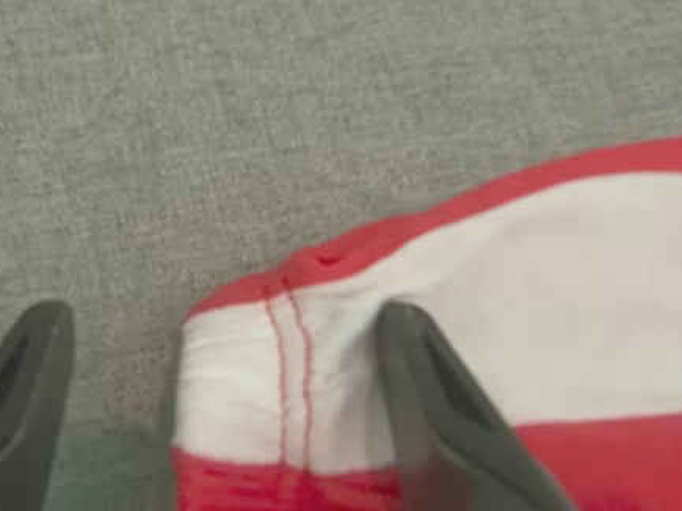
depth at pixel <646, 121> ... 0.161m
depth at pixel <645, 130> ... 0.160m
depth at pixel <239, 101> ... 0.132m
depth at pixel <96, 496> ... 0.108m
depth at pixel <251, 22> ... 0.137m
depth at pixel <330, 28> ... 0.142m
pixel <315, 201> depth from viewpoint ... 0.132m
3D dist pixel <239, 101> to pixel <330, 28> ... 0.023m
